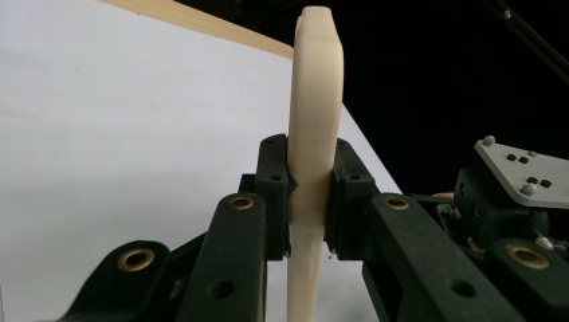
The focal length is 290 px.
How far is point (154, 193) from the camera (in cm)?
22.8
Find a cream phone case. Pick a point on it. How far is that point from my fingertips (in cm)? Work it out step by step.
Where the fingertips would meet: pixel (310, 166), depth ≈ 11.2 cm
Cream phone case: pixel (313, 121), depth ≈ 8.4 cm
Ahead = object depth − fingertip depth = 8.4 − 11.2 = -2.8 cm
Right of the fingertips ≈ -0.1 cm
Down from the fingertips ≈ -1.3 cm
Distance = √(ahead² + right² + down²) = √((-2.8)² + (-0.1)² + (-1.3)²) = 3.1 cm
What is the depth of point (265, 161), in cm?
9.4
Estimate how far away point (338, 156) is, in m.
0.098
